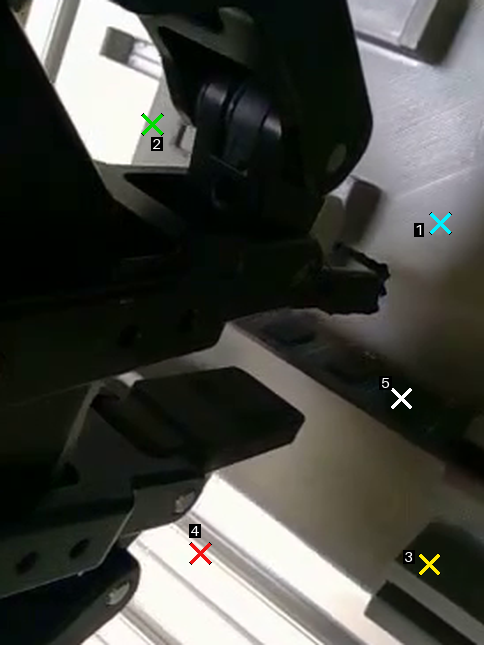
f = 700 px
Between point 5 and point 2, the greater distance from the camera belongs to point 2.
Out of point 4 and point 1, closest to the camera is point 1.
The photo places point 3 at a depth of 5.9 inches.
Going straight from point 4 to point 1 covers 4.8 inches.
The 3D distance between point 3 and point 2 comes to 5.4 inches.
